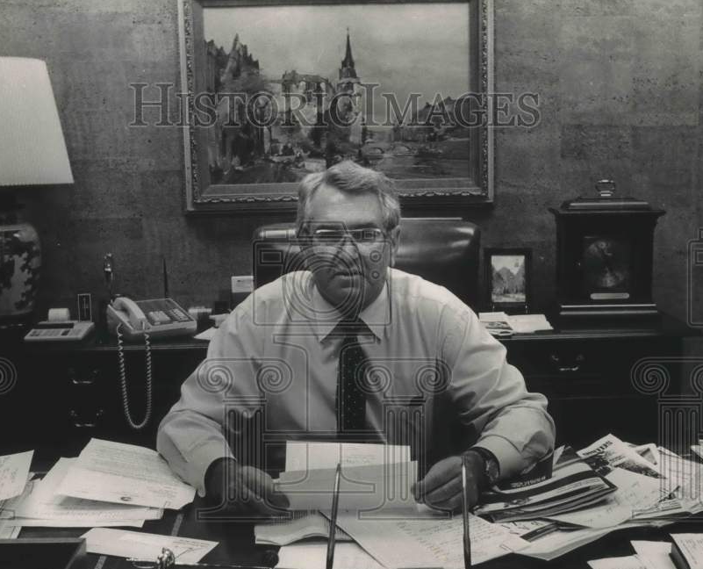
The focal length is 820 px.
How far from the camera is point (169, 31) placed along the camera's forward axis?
2511mm

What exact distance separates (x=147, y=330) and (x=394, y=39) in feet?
3.75

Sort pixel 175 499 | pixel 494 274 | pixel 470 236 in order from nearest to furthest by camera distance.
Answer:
pixel 175 499
pixel 470 236
pixel 494 274

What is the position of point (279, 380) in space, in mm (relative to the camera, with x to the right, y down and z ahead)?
(-161, 215, 1823)

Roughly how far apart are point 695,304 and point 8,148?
2010 mm

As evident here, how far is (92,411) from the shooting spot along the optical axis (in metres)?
2.27

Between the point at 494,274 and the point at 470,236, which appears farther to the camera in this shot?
the point at 494,274

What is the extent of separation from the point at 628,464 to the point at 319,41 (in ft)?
5.13

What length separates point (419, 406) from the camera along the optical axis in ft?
6.01

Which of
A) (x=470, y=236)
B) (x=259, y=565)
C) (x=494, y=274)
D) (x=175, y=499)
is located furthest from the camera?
(x=494, y=274)

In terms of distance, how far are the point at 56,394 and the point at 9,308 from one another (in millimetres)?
308

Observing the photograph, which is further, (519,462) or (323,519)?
(519,462)

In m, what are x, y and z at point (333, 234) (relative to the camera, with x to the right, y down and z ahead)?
(-0.04, -0.11, 1.77)

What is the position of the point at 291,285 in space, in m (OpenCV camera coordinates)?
(-0.14, 0.00, 1.89)

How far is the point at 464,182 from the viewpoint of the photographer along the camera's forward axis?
260cm

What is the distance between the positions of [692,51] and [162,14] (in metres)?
1.62

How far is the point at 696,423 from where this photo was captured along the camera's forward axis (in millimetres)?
2196

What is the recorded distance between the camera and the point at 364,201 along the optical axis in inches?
69.9

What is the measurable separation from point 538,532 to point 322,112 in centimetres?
164

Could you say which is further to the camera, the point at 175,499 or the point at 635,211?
the point at 635,211

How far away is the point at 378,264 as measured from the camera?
1.84 metres

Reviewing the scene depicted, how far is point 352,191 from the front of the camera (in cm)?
178

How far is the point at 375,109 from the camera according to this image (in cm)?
257
